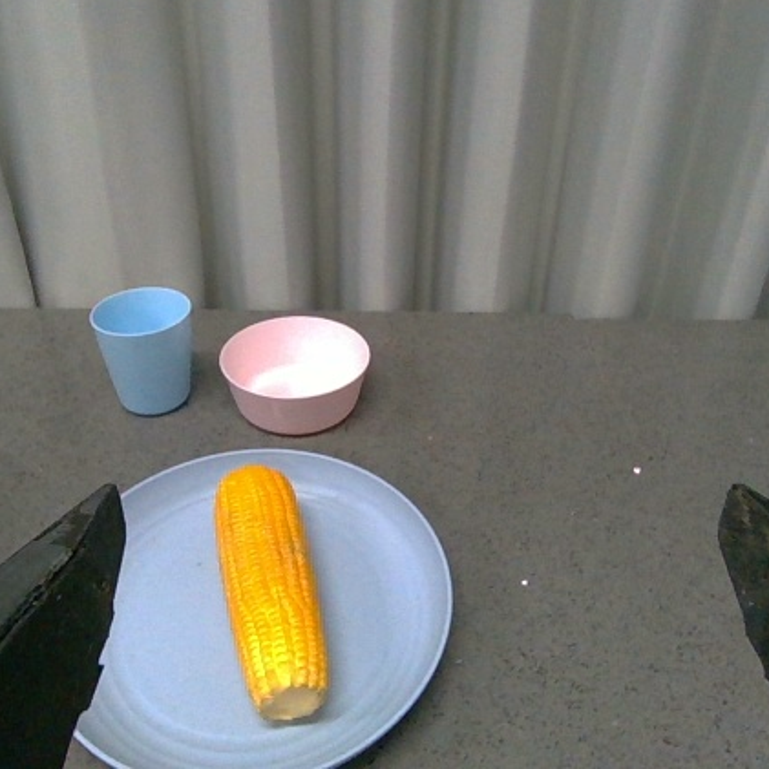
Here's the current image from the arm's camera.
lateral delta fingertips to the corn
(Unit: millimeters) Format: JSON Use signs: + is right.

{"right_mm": -49}

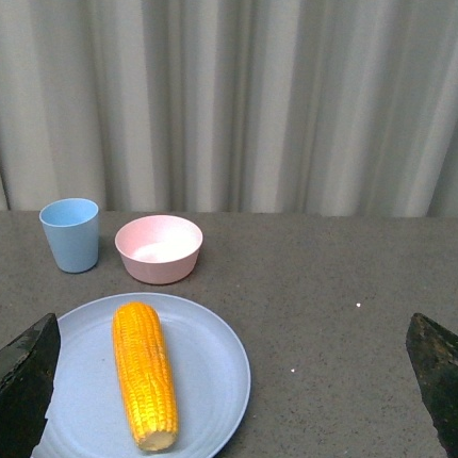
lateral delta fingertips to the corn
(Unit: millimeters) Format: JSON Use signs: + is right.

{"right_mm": -51}

